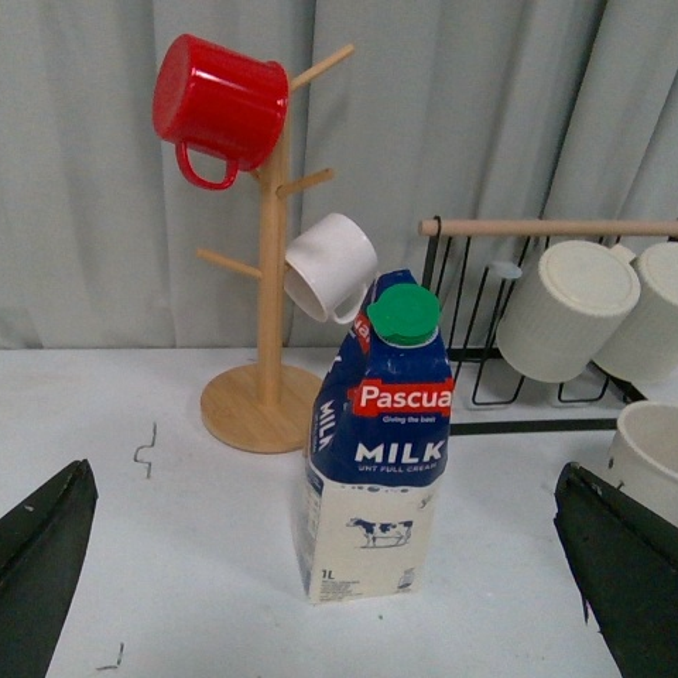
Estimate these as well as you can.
[request] In the real world, how wide is the cup @ (222, 99) in mm? Return JSON.
[reply] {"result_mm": 88}
[request] If I'm looking through this camera, how far away is the cup @ (222, 99) in mm? Return JSON.
[reply] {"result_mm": 344}
